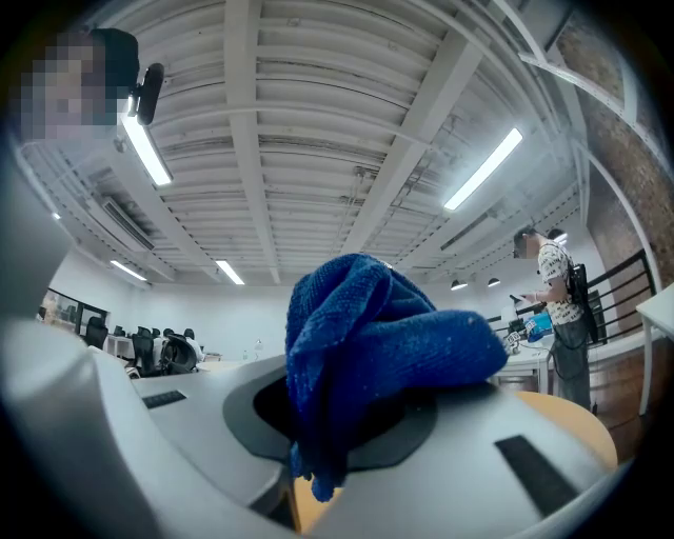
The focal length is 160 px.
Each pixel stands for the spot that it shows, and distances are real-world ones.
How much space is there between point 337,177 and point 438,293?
14.733 feet

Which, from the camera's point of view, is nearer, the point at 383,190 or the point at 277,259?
the point at 383,190

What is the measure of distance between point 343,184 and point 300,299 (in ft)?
6.86

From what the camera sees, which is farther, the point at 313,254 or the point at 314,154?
the point at 313,254

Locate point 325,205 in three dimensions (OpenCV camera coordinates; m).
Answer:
(-0.147, -0.883, 2.177)

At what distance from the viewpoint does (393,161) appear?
144.2 centimetres

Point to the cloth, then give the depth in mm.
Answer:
(368, 347), 68 mm

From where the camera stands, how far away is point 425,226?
2790 millimetres

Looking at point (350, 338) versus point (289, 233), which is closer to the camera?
point (350, 338)

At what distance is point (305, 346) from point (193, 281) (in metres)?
4.99

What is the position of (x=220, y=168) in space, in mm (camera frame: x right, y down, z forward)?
(-1335, -1143, 1424)

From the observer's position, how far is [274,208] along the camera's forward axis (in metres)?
2.11

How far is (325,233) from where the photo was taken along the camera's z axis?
277.4 cm

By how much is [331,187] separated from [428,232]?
222.4 cm

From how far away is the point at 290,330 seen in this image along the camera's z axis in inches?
3.03

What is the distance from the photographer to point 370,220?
6.949ft

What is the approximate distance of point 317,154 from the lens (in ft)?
4.82

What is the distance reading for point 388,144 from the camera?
1.42 meters
